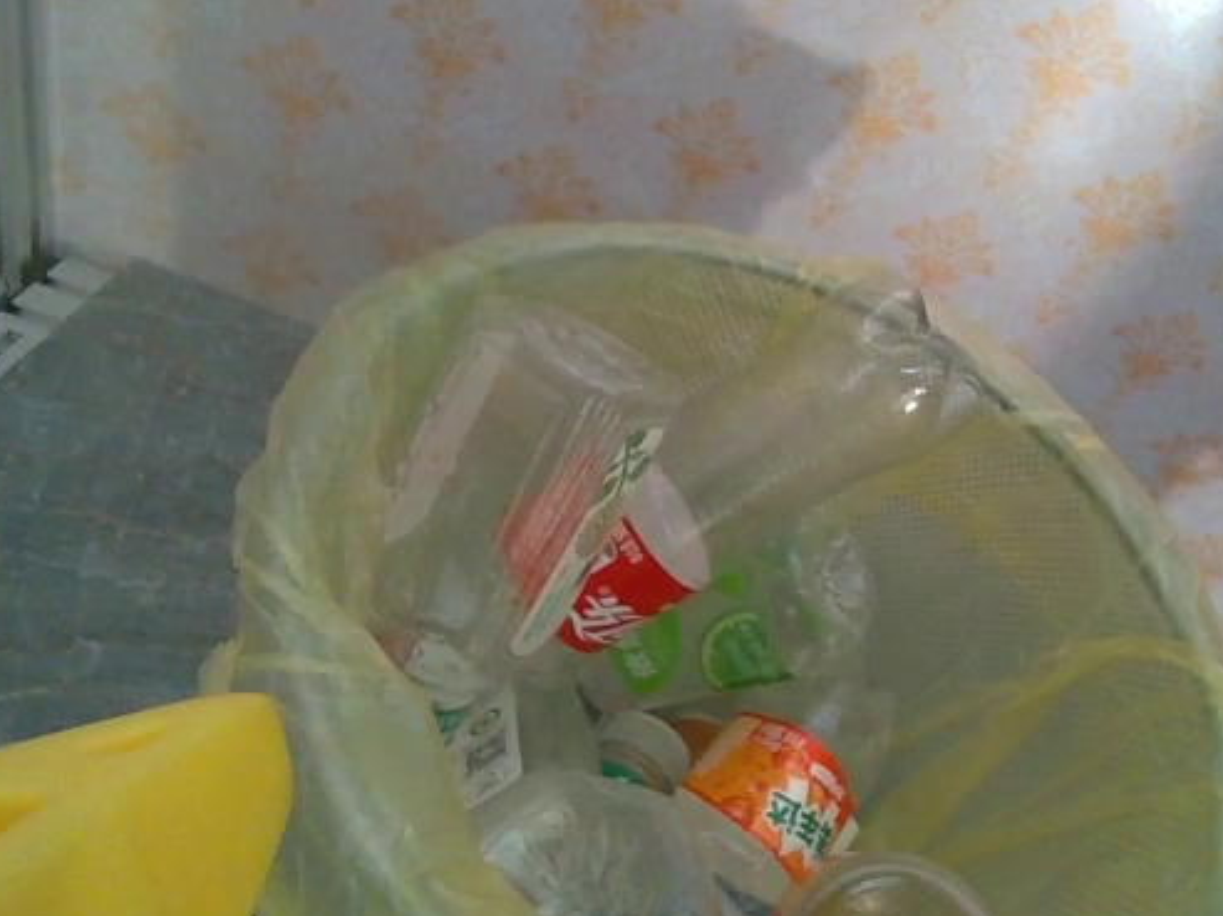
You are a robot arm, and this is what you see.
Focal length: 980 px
<question>What's the actual width across the orange label at pixel (x=765, y=775), in cm?</question>
<answer>~5.4 cm</answer>
<question>How far is the bin at pixel (x=1045, y=641) located from the green label at pixel (x=742, y=659), in cm?</question>
<answer>~11.1 cm</answer>
